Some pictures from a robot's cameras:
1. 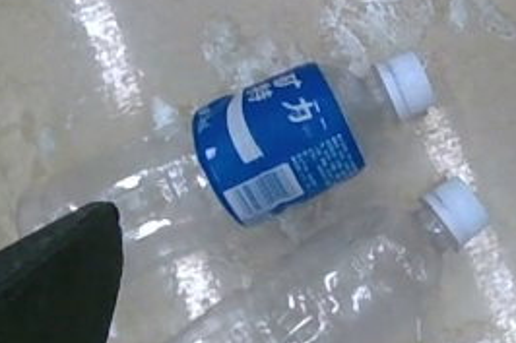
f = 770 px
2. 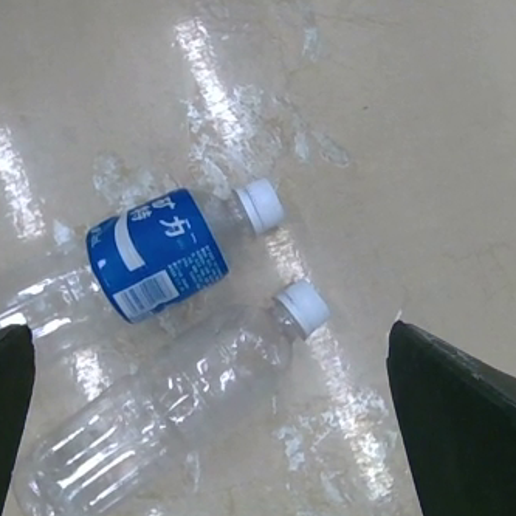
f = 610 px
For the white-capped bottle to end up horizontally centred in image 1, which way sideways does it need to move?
Left
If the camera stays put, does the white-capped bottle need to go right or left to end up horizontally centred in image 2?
Right
